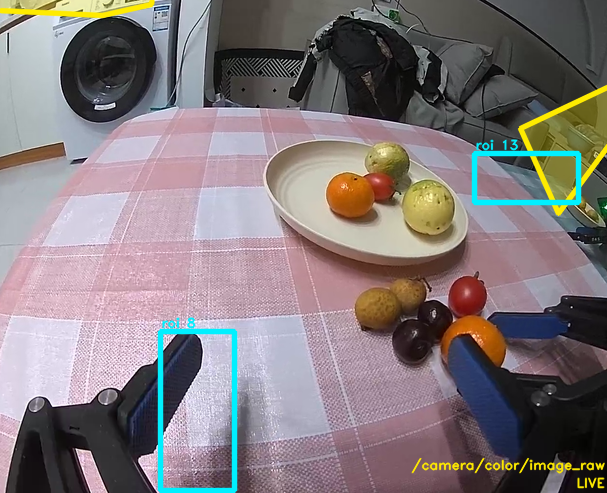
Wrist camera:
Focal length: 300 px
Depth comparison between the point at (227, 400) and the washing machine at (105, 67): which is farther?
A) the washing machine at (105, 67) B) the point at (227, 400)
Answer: A) the washing machine at (105, 67)
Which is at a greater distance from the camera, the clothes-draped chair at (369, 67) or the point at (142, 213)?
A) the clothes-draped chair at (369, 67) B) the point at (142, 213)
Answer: A) the clothes-draped chair at (369, 67)
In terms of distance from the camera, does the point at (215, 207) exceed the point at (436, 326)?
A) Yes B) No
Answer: A) Yes
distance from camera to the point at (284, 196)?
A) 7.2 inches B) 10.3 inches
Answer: B) 10.3 inches
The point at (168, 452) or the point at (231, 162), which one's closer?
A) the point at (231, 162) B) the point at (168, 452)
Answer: B) the point at (168, 452)
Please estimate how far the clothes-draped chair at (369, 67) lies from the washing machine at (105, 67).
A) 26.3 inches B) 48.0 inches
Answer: B) 48.0 inches
